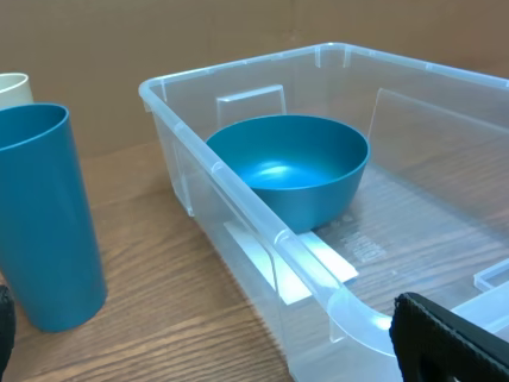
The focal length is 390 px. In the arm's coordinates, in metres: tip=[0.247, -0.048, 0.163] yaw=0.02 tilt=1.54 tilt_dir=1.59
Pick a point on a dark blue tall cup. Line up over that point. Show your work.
Dark blue tall cup: at (5, 155)
Spot straight below the gripper: below the image
Offset right in the image ≈ -0.121 m
Offset up in the image ≈ 0.137 m
Image right, in the arm's axes = (cos(yaw), sin(yaw)) = (cos(0.02), sin(0.02)) = (1.000, 0.020)
Image up, in the arm's axes = (-sin(yaw), cos(yaw)) = (-0.020, 1.000)
Move = offset right * image right + offset up * image up = -0.121 * (1.000, 0.020) + 0.137 * (-0.020, 1.000) = (-0.124, 0.135) m
Target = tip + move = (0.247, -0.048) + (-0.124, 0.135) = (0.123, 0.087) m
Length of the move = sqrt((-0.124)^2 + 0.135^2) = 0.183 m
Lined up before moving (within 0.02 m)? 0.183 >= 0.02, so no
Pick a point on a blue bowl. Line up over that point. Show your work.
Blue bowl: at (295, 155)
Spot straight below the gripper: below the image
Offset right in the image ≈ 0.095 m
Offset up in the image ≈ 0.351 m
Image right, in the arm's axes = (cos(yaw), sin(yaw)) = (cos(0.02), sin(0.02)) = (1.000, 0.020)
Image up, in the arm's axes = (-sin(yaw), cos(yaw)) = (-0.020, 1.000)
Move = offset right * image right + offset up * image up = 0.095 * (1.000, 0.020) + 0.351 * (-0.020, 1.000) = (0.088, 0.353) m
Target = tip + move = (0.247, -0.048) + (0.088, 0.353) = (0.335, 0.305) m
Length of the move = sqrt(0.088^2 + 0.353^2) = 0.364 m
Lined up before moving (within 0.02 m)? 0.364 >= 0.02, so no
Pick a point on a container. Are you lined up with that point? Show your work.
Container: at (459, 226)
Spot straight below the gripper: below the image
Offset right in the image ≈ 0.228 m
Offset up in the image ≈ 0.228 m
Image right, in the arm's axes = (cos(yaw), sin(yaw)) = (cos(0.02), sin(0.02)) = (1.000, 0.020)
Image up, in the arm's axes = (-sin(yaw), cos(yaw)) = (-0.020, 1.000)
Move = offset right * image right + offset up * image up = 0.228 * (1.000, 0.020) + 0.228 * (-0.020, 1.000) = (0.223, 0.233) m
Target = tip + move = (0.247, -0.048) + (0.223, 0.233) = (0.470, 0.185) m
Length of the move = sqrt(0.223^2 + 0.233^2) = 0.323 m
Lined up (within 0.02 m)? 0.323 >= 0.02, so no
